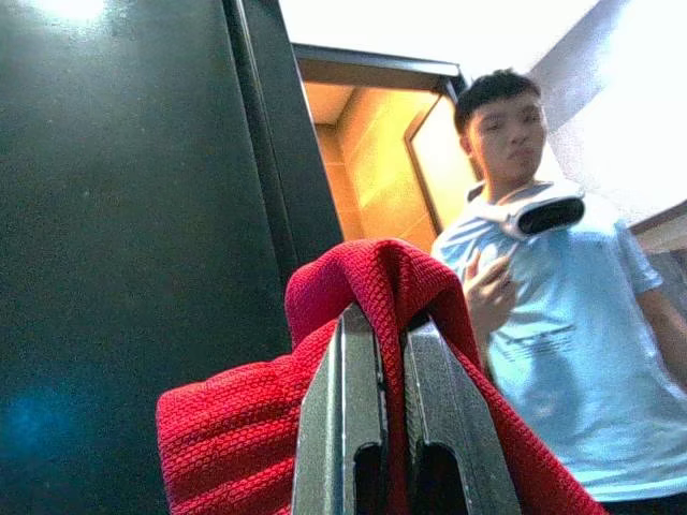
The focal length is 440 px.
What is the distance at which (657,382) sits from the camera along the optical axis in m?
0.834

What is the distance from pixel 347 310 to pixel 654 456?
1010 mm

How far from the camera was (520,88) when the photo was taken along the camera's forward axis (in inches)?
35.27

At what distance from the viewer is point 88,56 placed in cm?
71.7

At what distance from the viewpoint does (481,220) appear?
98.1 centimetres

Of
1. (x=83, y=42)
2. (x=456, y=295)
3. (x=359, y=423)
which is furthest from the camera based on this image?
(x=83, y=42)

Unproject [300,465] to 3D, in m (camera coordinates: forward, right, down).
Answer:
(0.067, -0.007, 0.033)

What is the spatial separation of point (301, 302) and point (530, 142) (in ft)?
2.981

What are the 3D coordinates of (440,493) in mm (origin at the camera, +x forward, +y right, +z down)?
(70, 16, 39)

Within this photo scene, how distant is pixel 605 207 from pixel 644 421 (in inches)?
17.16

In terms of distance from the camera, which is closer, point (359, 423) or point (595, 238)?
point (359, 423)

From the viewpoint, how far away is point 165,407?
0.332ft

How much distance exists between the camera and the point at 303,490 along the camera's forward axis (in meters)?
0.064

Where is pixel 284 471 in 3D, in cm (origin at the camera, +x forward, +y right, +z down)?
(9.0, -1.2, 4.6)

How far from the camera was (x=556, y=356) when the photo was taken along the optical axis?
0.871 meters

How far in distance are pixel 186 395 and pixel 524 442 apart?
75 millimetres

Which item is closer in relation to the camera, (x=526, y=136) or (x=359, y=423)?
(x=359, y=423)

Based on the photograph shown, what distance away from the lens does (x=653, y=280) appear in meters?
0.902

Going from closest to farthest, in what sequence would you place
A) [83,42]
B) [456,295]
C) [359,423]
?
1. [359,423]
2. [456,295]
3. [83,42]

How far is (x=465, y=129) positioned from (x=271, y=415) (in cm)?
99.3

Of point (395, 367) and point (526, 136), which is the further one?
point (526, 136)

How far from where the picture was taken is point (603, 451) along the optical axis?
0.838m

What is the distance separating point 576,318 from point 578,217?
202 mm
